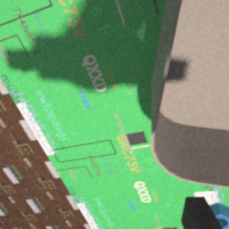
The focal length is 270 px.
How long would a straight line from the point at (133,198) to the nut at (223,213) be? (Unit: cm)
11.1

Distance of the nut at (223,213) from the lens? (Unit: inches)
13.6

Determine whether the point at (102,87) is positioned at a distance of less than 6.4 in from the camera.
no

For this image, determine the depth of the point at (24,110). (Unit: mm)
305

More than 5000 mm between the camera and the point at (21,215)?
no

